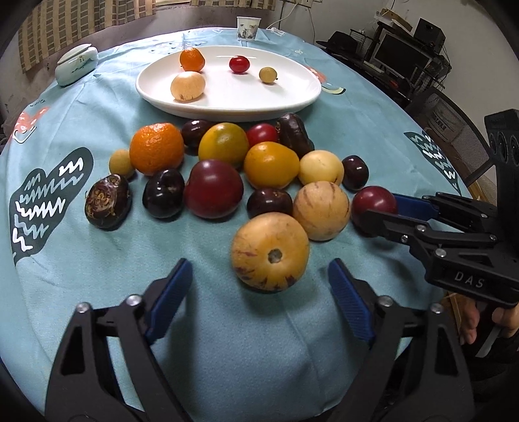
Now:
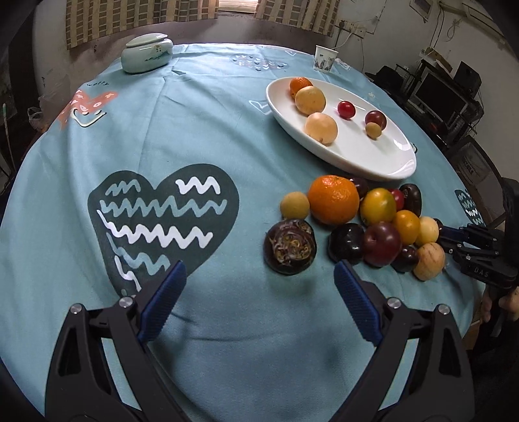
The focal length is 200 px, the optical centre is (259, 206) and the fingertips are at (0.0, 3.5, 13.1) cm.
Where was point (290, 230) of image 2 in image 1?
[100, 185]
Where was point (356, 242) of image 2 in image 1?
[164, 188]
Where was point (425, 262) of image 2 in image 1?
[299, 208]
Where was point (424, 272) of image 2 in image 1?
[303, 225]
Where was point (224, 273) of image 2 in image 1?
[67, 230]
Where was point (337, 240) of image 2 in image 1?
[147, 189]
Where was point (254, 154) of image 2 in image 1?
[118, 129]
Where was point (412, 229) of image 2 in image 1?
[276, 166]
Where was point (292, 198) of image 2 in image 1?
[115, 155]
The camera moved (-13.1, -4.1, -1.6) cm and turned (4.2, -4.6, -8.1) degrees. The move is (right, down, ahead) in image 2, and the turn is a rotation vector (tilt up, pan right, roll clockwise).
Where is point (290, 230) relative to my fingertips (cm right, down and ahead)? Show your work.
Match in image 1: (100, 185)
Lens distortion: too large to triangulate
Estimated depth ≈ 14.4 cm
Right of the camera = (x - centre x) × depth / focal length = (290 - 259) × 14.4 / 200 = 2.2 cm
Down from the camera = (y - centre y) × depth / focal length = (230 - 206) × 14.4 / 200 = 1.7 cm
From the fingertips = (right, down, depth) - fingertips = (2.2, 1.7, 14.4) - (0.0, 3.5, 13.1) = (2.2, -1.8, 1.3) cm
Is that point where the fingertips would close? no
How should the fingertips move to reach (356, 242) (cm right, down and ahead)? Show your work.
Match in image 1: (164, 188)
Lens distortion: too large to triangulate
Estimated depth ≈ 14.2 cm
Right of the camera ≈ 7.7 cm
Down from the camera ≈ 2.8 cm
From the fingertips = (right, down, depth) - fingertips = (7.7, 2.8, 14.2) - (0.0, 3.5, 13.1) = (7.7, -0.7, 1.1) cm
Is that point where the fingertips would close? no
